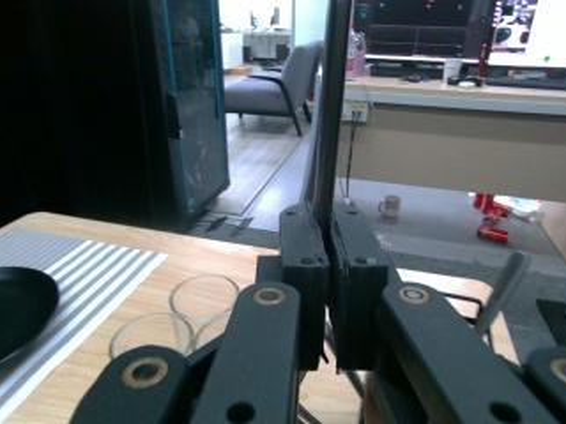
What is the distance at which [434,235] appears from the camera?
1.929 m

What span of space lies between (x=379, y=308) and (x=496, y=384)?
26 mm

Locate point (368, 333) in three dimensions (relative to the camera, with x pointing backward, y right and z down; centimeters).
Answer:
(-7.9, 1.8, 2.5)

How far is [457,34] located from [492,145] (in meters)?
0.606

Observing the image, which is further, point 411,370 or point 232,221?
point 232,221

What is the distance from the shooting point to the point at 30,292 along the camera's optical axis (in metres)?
0.493

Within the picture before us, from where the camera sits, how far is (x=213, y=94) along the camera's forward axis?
199.1 cm

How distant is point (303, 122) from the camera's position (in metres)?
3.866

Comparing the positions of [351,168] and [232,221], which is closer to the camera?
[351,168]

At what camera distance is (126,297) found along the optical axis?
508mm

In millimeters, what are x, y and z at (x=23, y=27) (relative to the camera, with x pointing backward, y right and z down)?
(-1355, -914, -653)

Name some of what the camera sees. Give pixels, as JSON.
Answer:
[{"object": "thin dark utensil handle", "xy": [329, 106]}]

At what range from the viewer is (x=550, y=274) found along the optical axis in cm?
165.0

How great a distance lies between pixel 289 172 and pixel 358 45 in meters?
1.176

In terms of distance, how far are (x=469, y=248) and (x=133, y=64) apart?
1.657 metres

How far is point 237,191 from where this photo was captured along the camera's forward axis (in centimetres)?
240.3

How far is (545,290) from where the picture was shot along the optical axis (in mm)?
1553

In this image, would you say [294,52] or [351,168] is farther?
[294,52]
